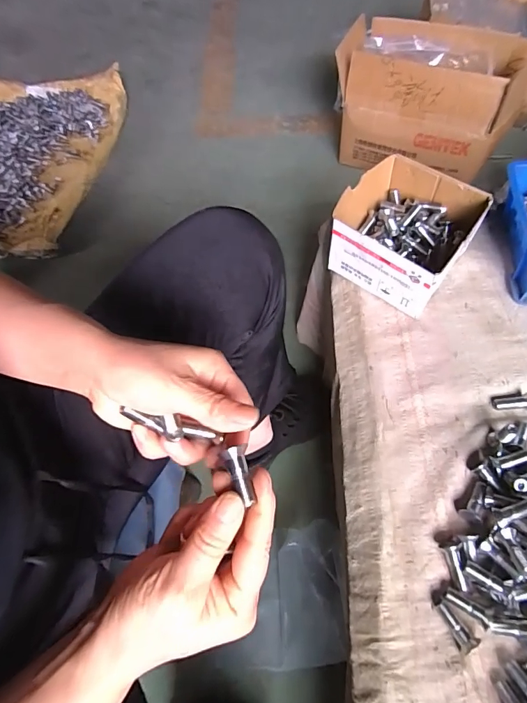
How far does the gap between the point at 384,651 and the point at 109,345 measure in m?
0.31

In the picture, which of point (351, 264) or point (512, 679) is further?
point (351, 264)

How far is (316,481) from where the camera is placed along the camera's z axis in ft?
2.22

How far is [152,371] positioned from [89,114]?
1.35 meters

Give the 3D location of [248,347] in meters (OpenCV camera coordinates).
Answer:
(-0.014, -0.006, 0.452)

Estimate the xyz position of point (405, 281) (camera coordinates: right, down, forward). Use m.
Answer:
(0.153, -0.076, 0.419)

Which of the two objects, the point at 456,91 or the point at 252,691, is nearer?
the point at 252,691

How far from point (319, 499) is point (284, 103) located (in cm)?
118.9

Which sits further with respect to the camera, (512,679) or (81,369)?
(512,679)

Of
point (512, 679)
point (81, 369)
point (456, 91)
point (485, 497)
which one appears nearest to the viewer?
point (81, 369)

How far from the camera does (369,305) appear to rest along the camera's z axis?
47.3cm

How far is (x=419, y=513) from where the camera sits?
0.36m

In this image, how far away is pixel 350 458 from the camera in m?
0.40

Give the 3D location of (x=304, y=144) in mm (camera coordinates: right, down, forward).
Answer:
(124, -614, 1158)

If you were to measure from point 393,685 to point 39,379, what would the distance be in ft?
1.11

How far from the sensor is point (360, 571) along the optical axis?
362 millimetres

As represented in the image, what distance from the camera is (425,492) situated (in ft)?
1.22

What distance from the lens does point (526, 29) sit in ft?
3.08

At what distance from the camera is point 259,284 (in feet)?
1.31

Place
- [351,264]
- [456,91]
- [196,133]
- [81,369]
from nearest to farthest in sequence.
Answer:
1. [81,369]
2. [351,264]
3. [456,91]
4. [196,133]

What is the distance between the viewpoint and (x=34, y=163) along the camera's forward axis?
3.852 feet

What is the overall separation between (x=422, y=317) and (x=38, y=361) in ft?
1.24

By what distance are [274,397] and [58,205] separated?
0.85 meters
